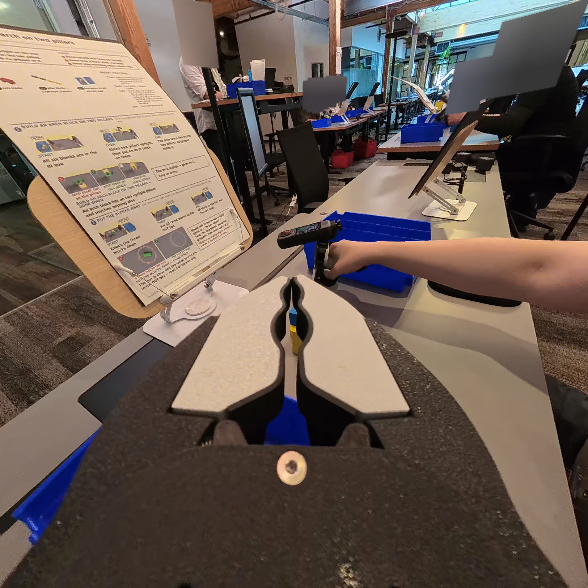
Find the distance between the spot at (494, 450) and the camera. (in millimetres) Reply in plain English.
In this image, the depth of the spot at (494, 450) is roughly 326 millimetres.
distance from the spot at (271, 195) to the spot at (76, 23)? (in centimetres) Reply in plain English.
Going straight from the spot at (271, 195) to the spot at (76, 23) covers 282.3 centimetres.
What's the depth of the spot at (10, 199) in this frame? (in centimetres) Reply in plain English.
Along the camera's viewing axis, the spot at (10, 199) is 456.8 centimetres out.
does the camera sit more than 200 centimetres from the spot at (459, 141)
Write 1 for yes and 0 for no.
0
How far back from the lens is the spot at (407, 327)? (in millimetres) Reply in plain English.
From the lens, the spot at (407, 327) is about 509 millimetres away.
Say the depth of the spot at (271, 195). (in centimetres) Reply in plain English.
The camera sees the spot at (271, 195) at a depth of 375.0 centimetres.
